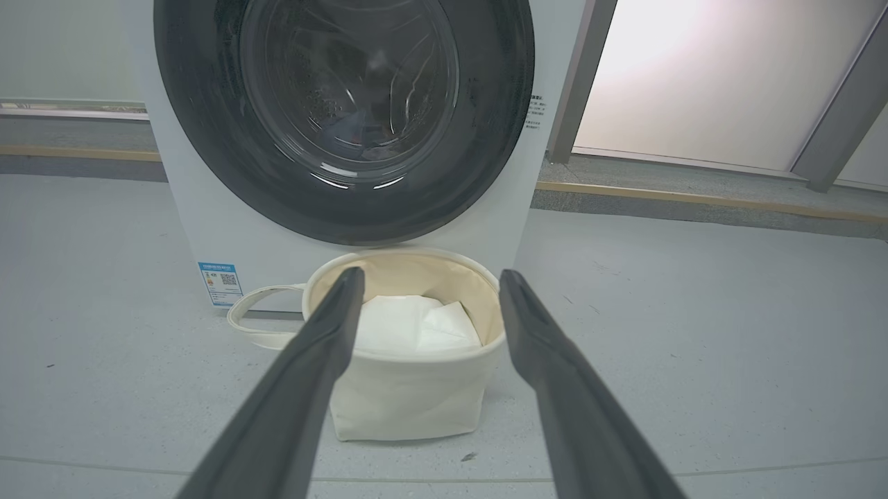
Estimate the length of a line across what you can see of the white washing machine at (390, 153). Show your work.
Real size ≈ 60.5 cm
Endpoints: (160, 153), (543, 153)
Apparent size = 543 - 160 = 383 px
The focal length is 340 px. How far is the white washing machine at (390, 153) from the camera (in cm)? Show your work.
Depth = focal length × real size / apparent size = 340 × 60.5 / 383 = 53.7 cm
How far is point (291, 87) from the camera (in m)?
0.527
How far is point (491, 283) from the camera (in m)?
0.578
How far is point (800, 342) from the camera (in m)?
0.841
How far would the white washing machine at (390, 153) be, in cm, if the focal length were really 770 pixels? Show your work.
Depth = focal length × real size / apparent size = 770 × 60.5 / 383 = 121.6 cm
